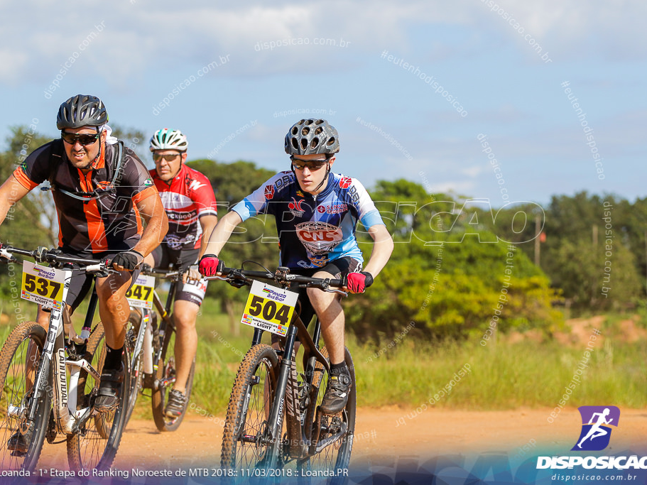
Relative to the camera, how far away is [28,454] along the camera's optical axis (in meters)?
8.40

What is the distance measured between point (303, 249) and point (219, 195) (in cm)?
5588

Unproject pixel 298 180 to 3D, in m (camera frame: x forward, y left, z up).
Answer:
(9.01, 0.16, 0.40)

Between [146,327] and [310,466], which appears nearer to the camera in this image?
[310,466]

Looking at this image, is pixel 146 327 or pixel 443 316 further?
pixel 443 316

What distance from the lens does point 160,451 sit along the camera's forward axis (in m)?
11.7

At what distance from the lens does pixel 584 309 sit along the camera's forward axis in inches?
2483

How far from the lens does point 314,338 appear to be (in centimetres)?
912

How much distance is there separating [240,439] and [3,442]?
1.81 m

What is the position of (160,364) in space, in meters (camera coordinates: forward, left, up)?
(12.95, 1.52, -1.14)

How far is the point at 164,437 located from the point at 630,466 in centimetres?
424

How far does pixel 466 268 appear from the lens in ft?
147

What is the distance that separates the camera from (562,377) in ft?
65.4

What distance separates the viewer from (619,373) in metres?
21.7

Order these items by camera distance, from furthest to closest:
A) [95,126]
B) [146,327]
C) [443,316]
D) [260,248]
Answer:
[260,248]
[443,316]
[146,327]
[95,126]

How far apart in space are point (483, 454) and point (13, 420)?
5.06 m

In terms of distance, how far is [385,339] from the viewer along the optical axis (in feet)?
113

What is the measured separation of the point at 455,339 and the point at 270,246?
106 ft

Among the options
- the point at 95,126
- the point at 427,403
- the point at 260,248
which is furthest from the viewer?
the point at 260,248

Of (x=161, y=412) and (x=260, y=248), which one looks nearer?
(x=161, y=412)

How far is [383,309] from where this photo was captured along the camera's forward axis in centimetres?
3939

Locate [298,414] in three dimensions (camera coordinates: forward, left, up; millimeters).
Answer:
(8616, 154, -1062)

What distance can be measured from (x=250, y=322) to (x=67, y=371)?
1622 millimetres
